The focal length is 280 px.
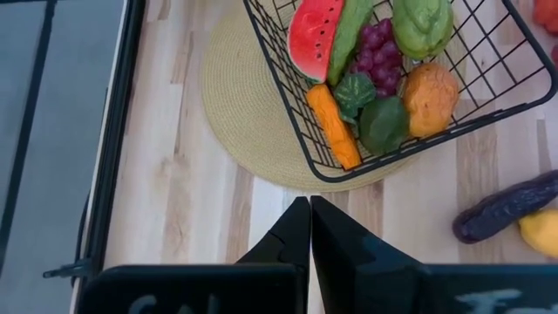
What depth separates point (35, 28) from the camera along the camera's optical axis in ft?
5.583

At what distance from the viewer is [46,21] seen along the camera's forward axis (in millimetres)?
1693

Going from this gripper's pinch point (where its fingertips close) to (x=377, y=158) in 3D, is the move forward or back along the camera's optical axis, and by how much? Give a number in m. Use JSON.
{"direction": "forward", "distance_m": 0.250}

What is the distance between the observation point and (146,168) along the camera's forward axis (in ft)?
1.435

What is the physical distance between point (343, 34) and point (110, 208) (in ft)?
1.390

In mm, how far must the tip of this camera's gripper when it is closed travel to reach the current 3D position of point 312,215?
21

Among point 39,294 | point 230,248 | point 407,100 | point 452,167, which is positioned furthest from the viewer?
point 39,294

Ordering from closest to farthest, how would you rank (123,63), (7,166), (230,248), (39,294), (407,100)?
(407,100) → (230,248) → (123,63) → (39,294) → (7,166)

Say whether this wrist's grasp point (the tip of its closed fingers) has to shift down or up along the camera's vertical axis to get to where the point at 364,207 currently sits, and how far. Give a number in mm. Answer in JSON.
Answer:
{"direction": "down", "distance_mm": 43}

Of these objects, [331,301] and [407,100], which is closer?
[331,301]

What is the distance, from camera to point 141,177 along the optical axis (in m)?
0.437

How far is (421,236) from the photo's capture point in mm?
348

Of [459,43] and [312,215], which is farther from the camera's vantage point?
[459,43]

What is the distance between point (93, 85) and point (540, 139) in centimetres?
186.3

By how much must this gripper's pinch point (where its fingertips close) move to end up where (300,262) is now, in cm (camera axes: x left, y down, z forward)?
(0.6, 0.3, -4.9)

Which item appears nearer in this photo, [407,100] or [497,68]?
[407,100]

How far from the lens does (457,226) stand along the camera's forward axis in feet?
1.072

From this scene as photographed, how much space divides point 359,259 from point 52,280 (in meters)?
1.905

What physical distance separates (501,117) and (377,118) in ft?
0.379

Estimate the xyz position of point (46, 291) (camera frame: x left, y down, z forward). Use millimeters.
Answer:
(1197, 672, 1423)

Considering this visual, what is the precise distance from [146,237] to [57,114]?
1.608 meters

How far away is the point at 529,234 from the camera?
1.004 ft

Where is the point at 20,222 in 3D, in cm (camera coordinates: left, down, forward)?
(141.7, 34.3, 151.6)

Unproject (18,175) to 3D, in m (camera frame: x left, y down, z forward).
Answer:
(1.471, 0.090, 1.563)

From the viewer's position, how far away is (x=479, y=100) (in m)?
0.360

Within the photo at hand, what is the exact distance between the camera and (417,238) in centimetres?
34.9

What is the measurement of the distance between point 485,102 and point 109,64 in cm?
176.5
